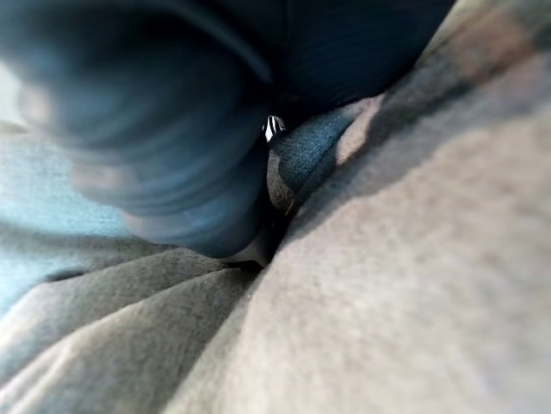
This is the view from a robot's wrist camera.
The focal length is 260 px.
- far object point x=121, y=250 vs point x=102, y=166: point x=121, y=250
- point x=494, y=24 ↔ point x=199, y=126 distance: 8 cm
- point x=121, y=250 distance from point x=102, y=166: 3 cm
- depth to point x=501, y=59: 6 cm
